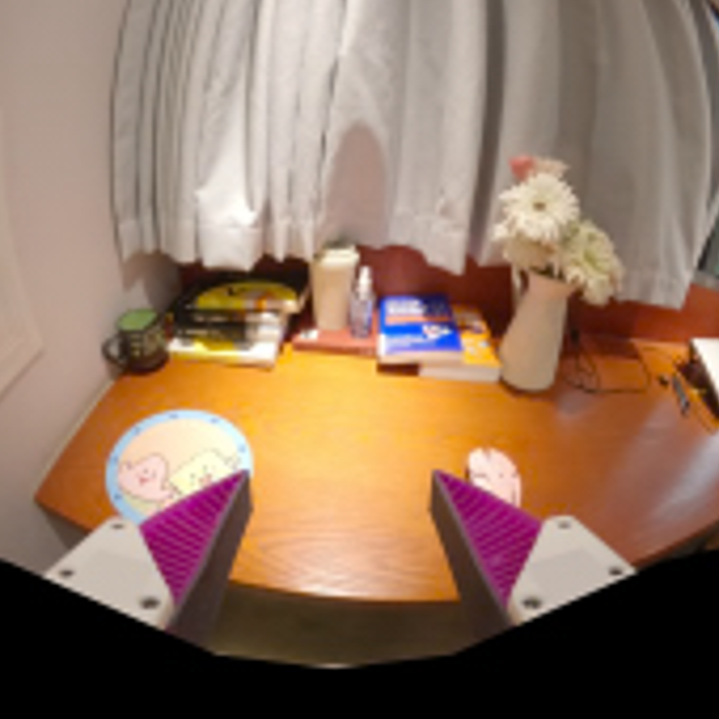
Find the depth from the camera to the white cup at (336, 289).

About 65.7cm.

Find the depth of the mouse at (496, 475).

About 42.7cm.

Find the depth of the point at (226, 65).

About 38.9cm.

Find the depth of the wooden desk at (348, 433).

About 53.4cm.

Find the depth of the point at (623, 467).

About 47.1cm.

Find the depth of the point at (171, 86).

About 41.2cm.

